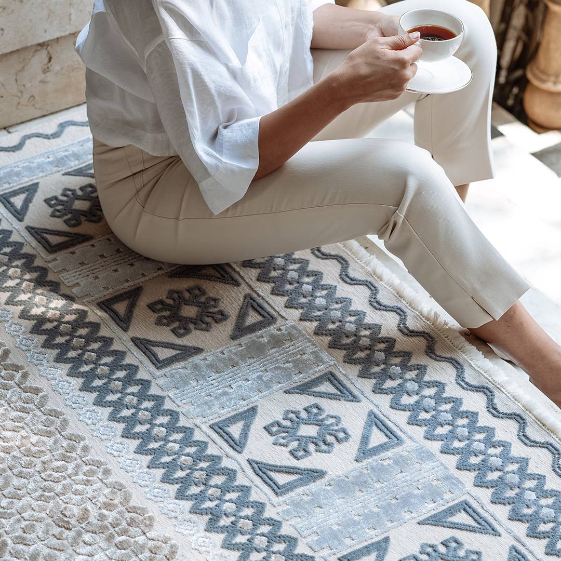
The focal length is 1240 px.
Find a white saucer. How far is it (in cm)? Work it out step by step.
Location: (440, 77)
Edges: (407, 84), (470, 70)
Size in pixels = sqrt((470 - 407)**2 + (84 - 70)**2) = 65 px
Real size ~ 12.1 cm
Distance from the camera = focal length * real size / size in pixels = 1240 * 12.1 / 65 = 230.8 cm
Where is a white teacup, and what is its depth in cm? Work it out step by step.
Location: (433, 19)
Edges: (405, 12), (457, 49)
Size in pixels = sqrt((457 - 405)**2 + (49 - 12)**2) = 64 px
Real size ~ 11.8 cm
Distance from the camera = focal length * real size / size in pixels = 1240 * 11.8 / 64 = 228.6 cm
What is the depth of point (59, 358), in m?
2.412
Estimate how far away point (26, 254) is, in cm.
265.0
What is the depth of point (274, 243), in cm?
243.6
